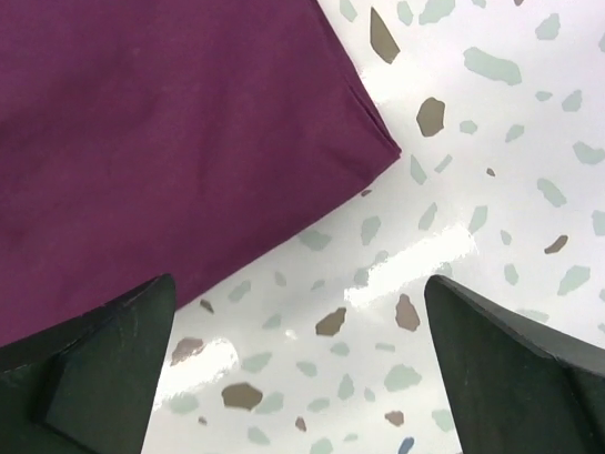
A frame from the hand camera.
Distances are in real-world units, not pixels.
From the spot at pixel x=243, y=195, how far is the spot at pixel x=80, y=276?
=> My estimate is 0.091 m.
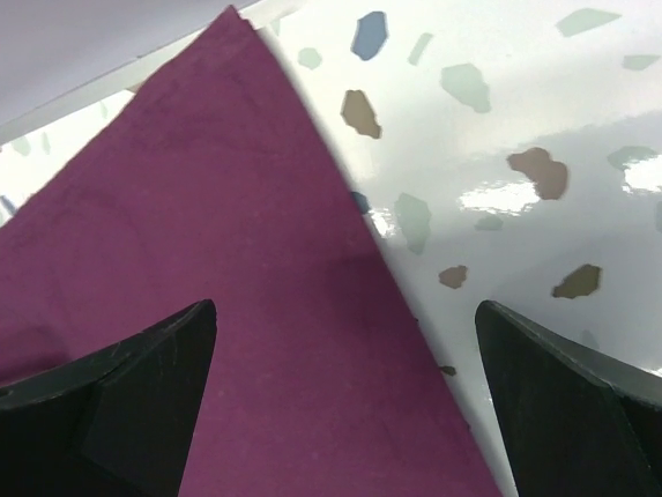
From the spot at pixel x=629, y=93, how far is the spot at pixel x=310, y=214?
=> My estimate is 0.109 m.
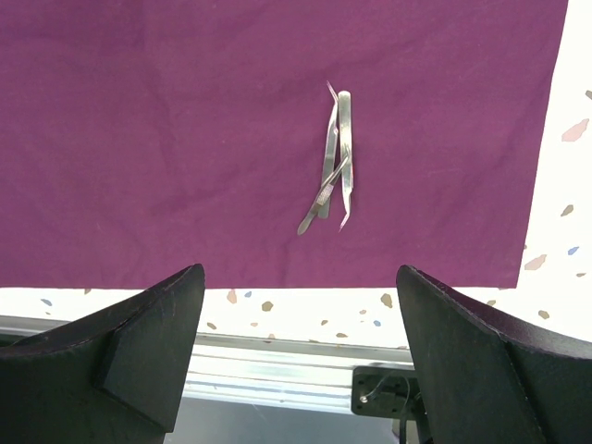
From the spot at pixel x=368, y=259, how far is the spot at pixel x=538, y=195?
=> My estimate is 0.156 m.
